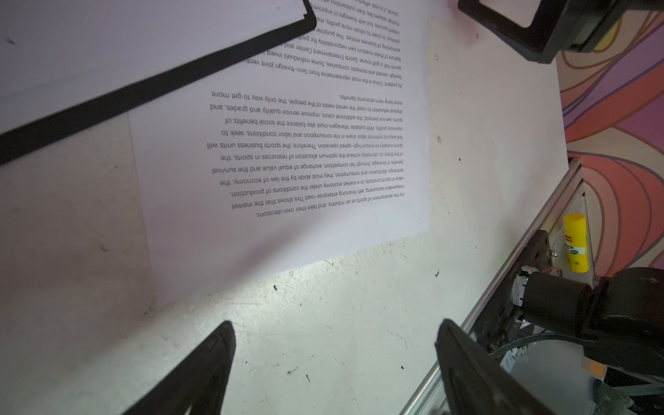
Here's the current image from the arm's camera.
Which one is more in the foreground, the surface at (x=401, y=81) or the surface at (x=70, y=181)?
the surface at (x=70, y=181)
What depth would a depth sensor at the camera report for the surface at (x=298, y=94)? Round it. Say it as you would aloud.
fifteen centimetres
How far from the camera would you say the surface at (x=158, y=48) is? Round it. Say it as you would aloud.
eleven centimetres
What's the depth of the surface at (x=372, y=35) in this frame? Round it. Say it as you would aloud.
eighteen centimetres
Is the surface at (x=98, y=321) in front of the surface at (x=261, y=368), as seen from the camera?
yes
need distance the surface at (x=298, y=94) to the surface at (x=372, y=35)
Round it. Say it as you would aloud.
eight centimetres
